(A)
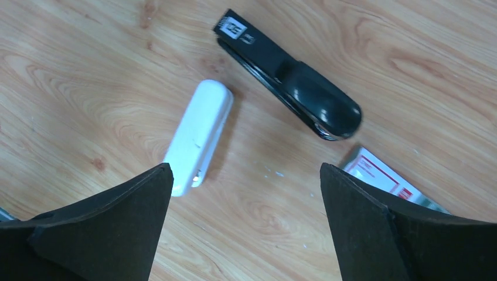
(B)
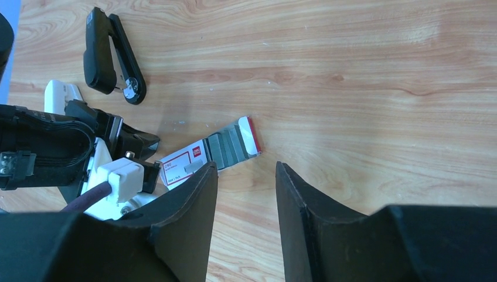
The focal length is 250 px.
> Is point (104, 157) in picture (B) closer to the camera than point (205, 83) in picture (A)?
yes
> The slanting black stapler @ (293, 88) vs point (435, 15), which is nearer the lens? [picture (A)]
the slanting black stapler @ (293, 88)
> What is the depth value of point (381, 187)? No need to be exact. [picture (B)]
19 cm
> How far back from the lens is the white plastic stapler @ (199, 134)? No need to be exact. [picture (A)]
21 cm
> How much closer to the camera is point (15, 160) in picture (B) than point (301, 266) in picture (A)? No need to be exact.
10 cm
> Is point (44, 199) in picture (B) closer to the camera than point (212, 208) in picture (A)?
no
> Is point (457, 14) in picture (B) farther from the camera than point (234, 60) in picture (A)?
no
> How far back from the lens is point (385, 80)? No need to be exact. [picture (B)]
20 cm
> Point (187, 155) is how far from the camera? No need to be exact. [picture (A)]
21 cm
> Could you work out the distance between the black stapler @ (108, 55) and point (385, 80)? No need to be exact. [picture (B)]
31 cm
